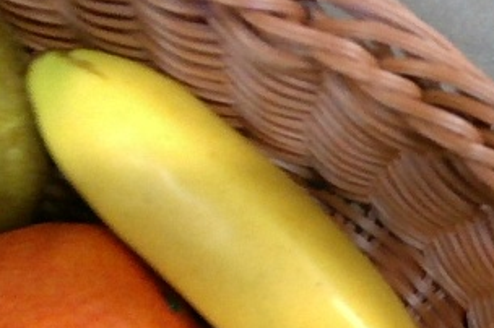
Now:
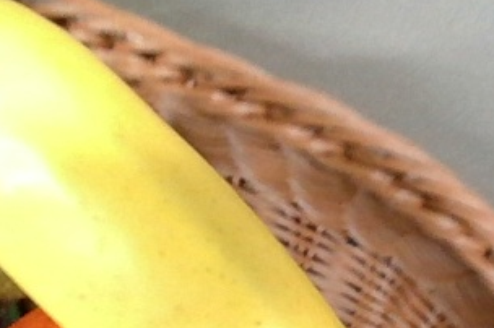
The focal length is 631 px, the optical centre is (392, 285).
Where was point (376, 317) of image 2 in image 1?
hidden
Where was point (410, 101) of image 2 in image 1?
out of view
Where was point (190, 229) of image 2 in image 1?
moved
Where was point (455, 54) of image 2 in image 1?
out of view
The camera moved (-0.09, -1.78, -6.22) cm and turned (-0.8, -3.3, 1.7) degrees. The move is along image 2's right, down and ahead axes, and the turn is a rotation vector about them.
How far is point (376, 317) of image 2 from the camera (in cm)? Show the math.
Same point in image 1: hidden, so can't triangulate
Depth by eye ≈ 24.4 cm
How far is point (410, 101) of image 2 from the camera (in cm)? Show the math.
Same point in image 1: out of view, so can't triangulate
Depth by eye ≈ 23.0 cm
